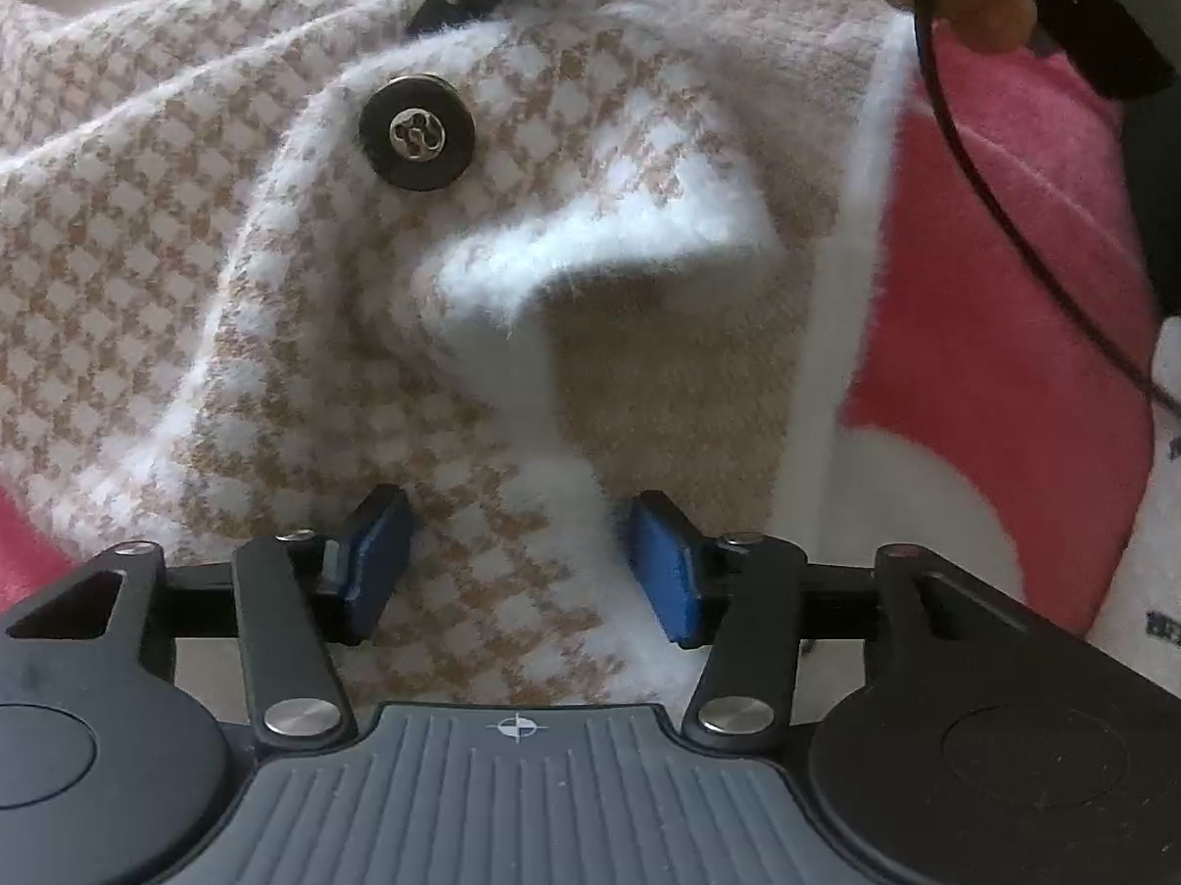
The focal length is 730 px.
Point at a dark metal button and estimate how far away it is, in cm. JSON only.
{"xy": [416, 128], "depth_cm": 15.6}
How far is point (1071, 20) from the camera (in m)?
0.110
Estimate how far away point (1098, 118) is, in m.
0.181
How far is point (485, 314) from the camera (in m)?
0.142
